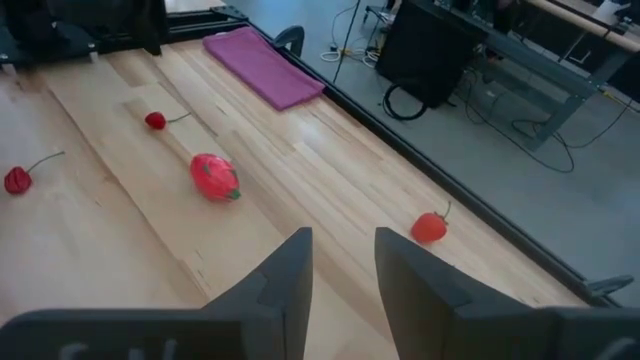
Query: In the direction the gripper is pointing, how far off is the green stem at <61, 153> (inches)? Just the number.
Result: 10.9
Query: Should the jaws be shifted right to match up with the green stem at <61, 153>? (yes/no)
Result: No.
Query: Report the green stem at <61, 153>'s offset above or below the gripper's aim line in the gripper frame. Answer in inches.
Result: 1.9 down
